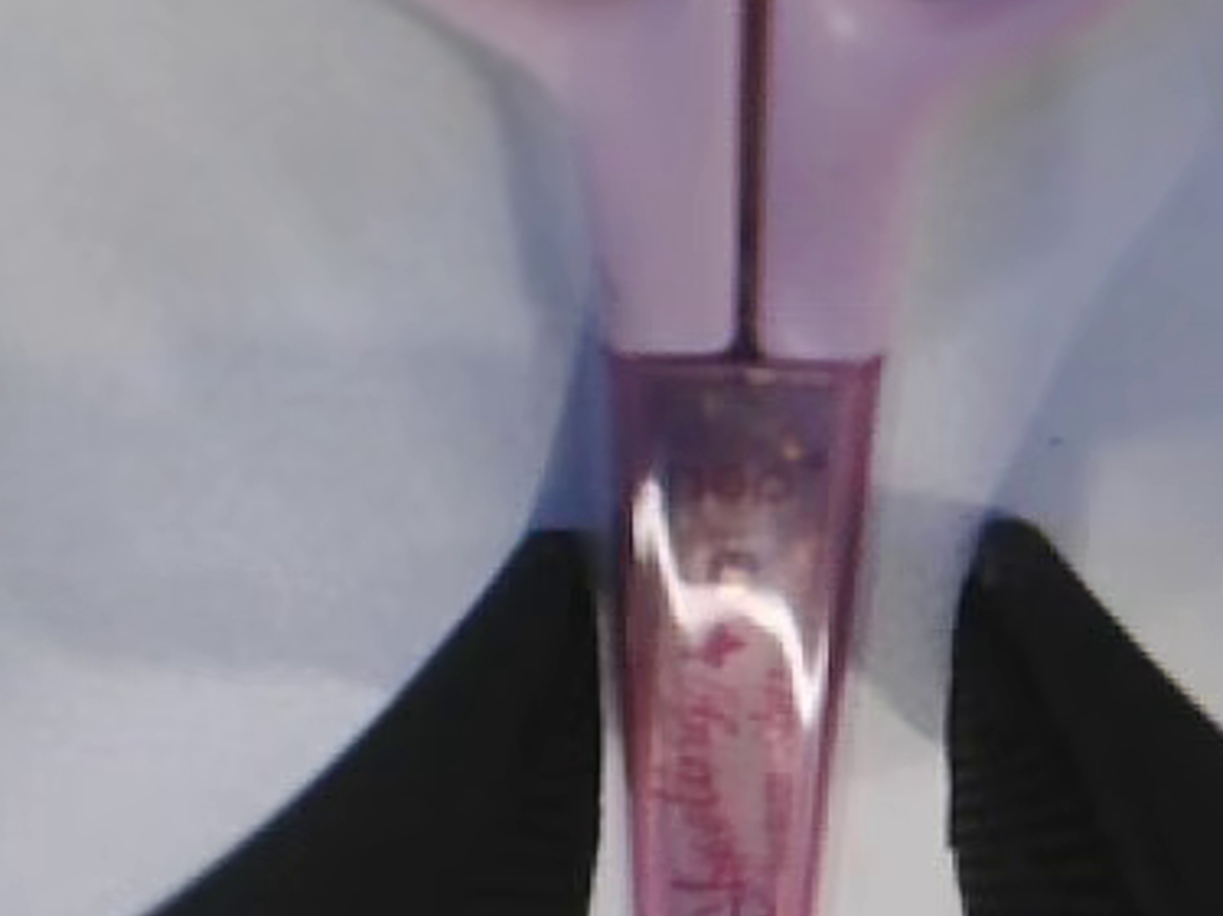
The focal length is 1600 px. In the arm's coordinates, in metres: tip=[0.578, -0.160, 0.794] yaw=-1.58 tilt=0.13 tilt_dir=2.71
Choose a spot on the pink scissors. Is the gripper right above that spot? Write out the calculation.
Pink scissors: at (751, 83)
Going straight down, the gripper lands at: (766, 576)
Offset right in the image ≈ -0.001 m
Offset up in the image ≈ 0.043 m
Image right, in the arm's axes = (cos(yaw), sin(yaw)) = (cos(-1.58), sin(-1.58)) = (-0.009, -1.000)
Image up, in the arm's axes = (-sin(yaw), cos(yaw)) = (1.000, -0.009)
Move = offset right × image right + offset up × image up = -0.001 × (-0.009, -1.000) + 0.043 × (1.000, -0.009) = (0.043, 0.001) m
New position = tip + move = (0.578, -0.160) + (0.043, 0.001) = (0.621, -0.159) m
Distance to move = √(0.043² + 0.001²) = 0.043 m
Lined up (within 0.02 m)? 0.043 ≥ 0.02, so no
